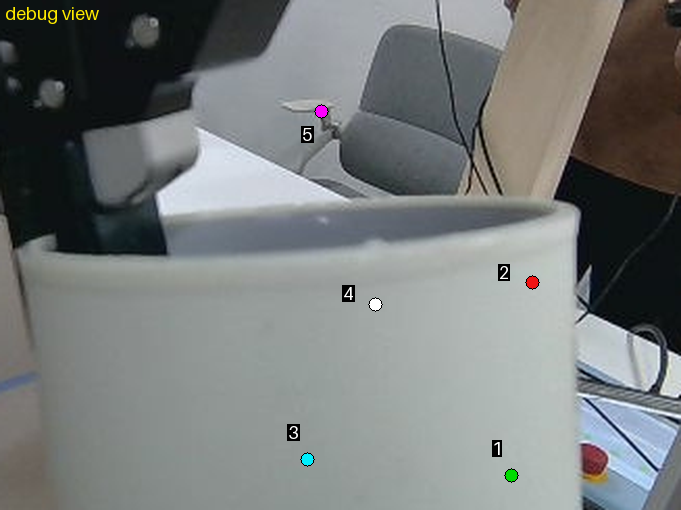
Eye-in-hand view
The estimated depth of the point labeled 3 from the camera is 14 cm.
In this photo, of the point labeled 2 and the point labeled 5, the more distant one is the point labeled 5.
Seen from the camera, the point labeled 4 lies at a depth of 14 cm.
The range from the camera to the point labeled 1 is 15 cm.
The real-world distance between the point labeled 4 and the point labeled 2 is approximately 3 cm.
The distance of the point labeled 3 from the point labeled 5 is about 239 cm.
